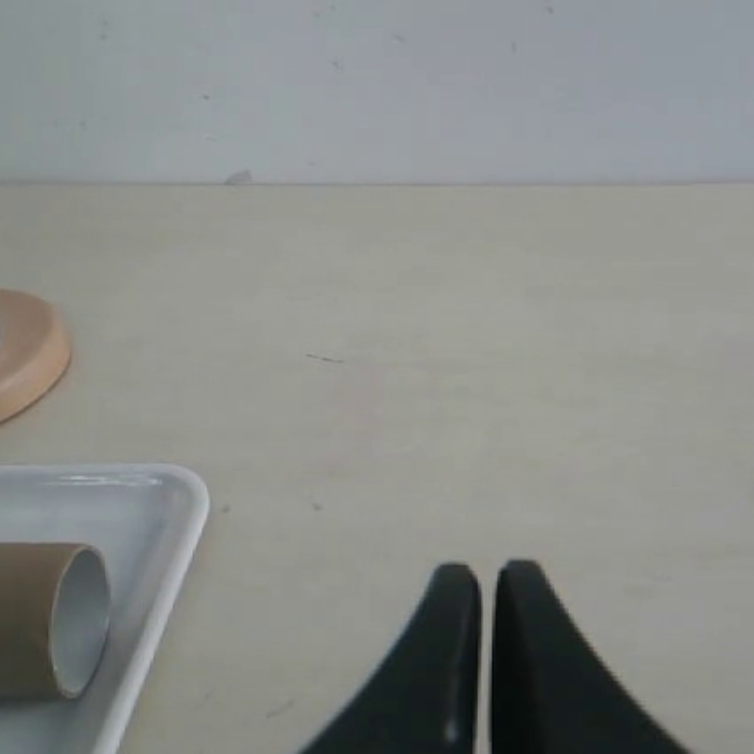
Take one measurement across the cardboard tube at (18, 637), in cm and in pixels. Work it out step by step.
Real size ≈ 5.1 cm
Endpoints: (18, 544), (18, 697)
Size in the image = 697 − 544 = 153 px
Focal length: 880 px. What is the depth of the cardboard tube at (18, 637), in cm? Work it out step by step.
Distance from the camera = focal length × real size ÷ size in the image = 880 × 5.1 ÷ 153 = 29.3 cm
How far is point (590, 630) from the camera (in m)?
0.331
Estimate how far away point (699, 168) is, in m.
0.659
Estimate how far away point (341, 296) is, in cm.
53.9
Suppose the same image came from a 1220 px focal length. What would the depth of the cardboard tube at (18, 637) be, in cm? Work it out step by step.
Distance from the camera = focal length × real size ÷ size in the image = 1220 × 5.1 ÷ 153 = 40.7 cm
